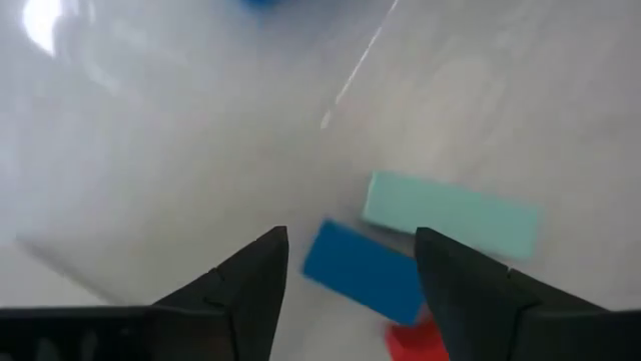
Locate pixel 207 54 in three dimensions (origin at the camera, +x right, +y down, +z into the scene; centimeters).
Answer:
(-7.0, -7.8, 19.4)

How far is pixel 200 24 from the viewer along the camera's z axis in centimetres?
19.5

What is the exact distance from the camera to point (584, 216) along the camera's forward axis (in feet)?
0.614

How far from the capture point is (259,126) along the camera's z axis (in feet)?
0.631

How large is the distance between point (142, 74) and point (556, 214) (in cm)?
25.9

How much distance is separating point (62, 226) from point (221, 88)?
126mm

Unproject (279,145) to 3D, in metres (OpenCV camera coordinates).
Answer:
(-0.026, -0.022, 0.192)

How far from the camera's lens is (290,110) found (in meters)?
0.192

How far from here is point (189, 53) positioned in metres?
0.195

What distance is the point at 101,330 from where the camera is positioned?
0.115 ft

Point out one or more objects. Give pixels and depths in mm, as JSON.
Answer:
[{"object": "blue block", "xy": [363, 271], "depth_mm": 183}, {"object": "red block", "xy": [421, 340], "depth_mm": 181}, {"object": "mint block", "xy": [452, 213], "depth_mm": 183}]

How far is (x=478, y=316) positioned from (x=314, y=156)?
0.441 ft

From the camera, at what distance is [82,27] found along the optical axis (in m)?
0.197

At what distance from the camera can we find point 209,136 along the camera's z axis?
0.193m

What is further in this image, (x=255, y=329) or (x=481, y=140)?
(x=481, y=140)

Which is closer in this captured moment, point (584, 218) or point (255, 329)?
point (255, 329)

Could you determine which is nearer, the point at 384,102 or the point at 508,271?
the point at 508,271

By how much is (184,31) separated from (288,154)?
9.9 cm
